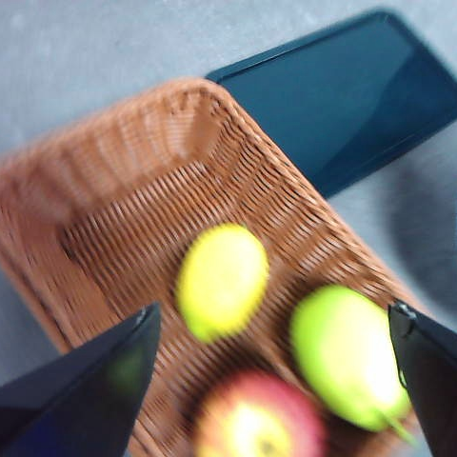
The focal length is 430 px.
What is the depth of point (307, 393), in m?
0.308
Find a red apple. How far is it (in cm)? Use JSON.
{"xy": [255, 423], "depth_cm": 24.0}
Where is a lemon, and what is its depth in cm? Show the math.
Position in the image: (223, 280)
Opposite edges: (191, 331), (250, 233)
Size in pixels = sqrt((250 - 191)**2 + (331 - 233)**2) = 114 px
Actual size ~ 7.7 cm
Depth = focal length * actual size / size in pixels = 430 * 7.7 / 114 = 29.0 cm
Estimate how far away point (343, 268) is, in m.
0.323
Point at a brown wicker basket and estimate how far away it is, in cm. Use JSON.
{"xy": [109, 171], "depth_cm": 33.9}
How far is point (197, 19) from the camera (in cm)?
45.0
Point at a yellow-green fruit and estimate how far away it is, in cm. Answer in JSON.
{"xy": [350, 357], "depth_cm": 26.2}
